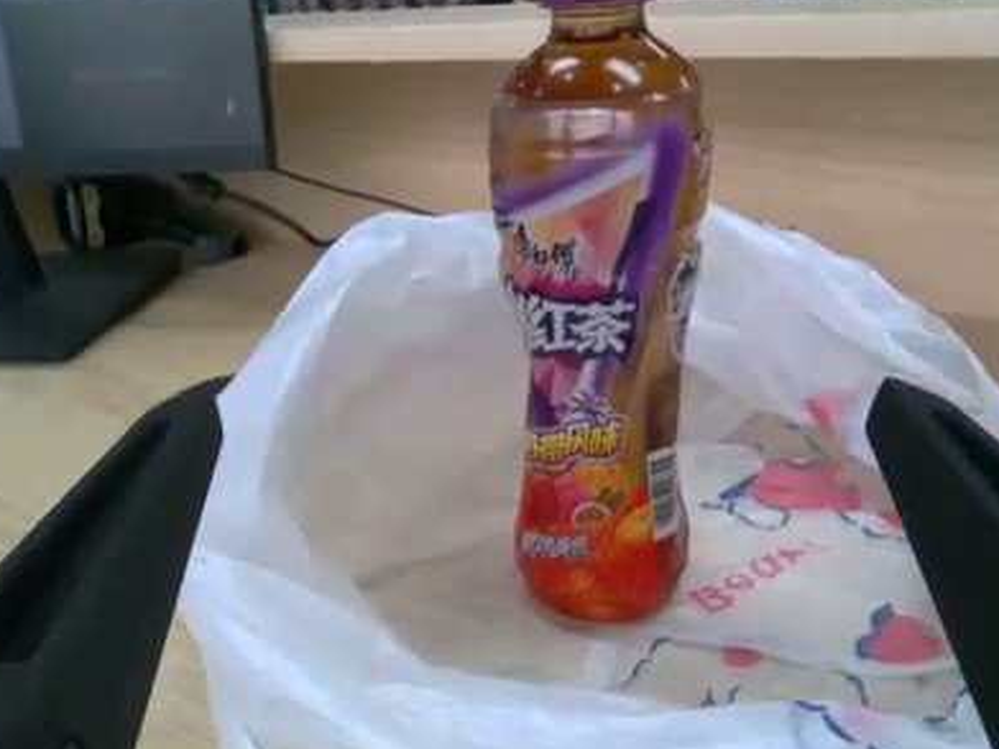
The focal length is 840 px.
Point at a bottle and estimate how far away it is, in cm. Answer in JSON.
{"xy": [599, 149], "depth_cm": 22.2}
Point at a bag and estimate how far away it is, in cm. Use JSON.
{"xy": [456, 727], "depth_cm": 22.6}
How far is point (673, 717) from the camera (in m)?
0.245
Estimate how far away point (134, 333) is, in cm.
58.9
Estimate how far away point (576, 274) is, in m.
0.239
